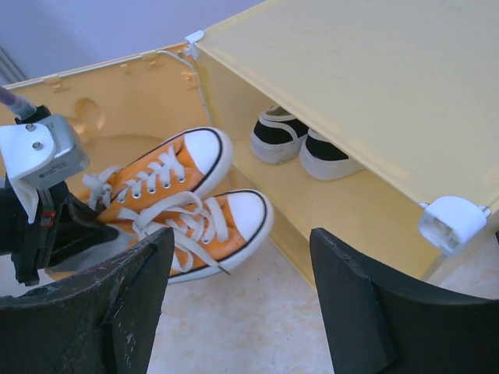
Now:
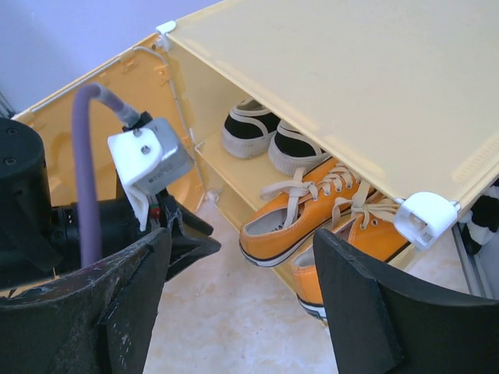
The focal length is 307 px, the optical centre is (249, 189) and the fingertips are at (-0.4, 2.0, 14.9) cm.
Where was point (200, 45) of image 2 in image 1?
[227, 53]
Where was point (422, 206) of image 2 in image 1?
[447, 210]
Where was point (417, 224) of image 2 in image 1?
[442, 229]
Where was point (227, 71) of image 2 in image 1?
[251, 77]
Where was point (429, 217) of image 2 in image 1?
[455, 223]
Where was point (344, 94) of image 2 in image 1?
[371, 97]
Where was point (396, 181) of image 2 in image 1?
[420, 186]
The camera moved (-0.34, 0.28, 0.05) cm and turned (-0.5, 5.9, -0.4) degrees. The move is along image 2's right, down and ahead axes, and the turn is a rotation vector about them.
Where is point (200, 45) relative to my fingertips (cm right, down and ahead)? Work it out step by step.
In image 1: (227, 53)
Lens distortion: small
Without the rotation = (227, 53) rotated by (0.5, -5.9, 0.4) degrees = (196, 48)
Shift in x = 196 - 200 = -4 px, too small to triangulate
Estimated depth: about 32.9 cm
Right of the camera: about -5.3 cm
Down from the camera: about -15.6 cm
From the fingertips = (right, down, depth) - fingertips = (-5.3, -15.6, 32.9) - (-0.4, 2.0, 14.9) = (-4.9, -17.6, 18.0) cm
Between the fingers? no
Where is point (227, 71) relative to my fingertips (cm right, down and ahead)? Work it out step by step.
In image 1: (251, 77)
Lens distortion: small
Without the rotation = (251, 77) rotated by (0.5, -5.9, 0.4) degrees = (220, 73)
Shift in x = 220 - 227 = -7 px, too small to triangulate
Estimated depth: about 29.7 cm
Right of the camera = (x - centre x) * depth / focal length = (227 - 249) * 29.7 / 307 = -2.1 cm
Down from the camera = (y - centre y) * depth / focal length = (71 - 189) * 29.7 / 307 = -11.4 cm
From the fingertips = (right, down, depth) - fingertips = (-2.1, -11.4, 29.7) - (-0.4, 2.0, 14.9) = (-1.7, -13.4, 14.8) cm
Between the fingers? no
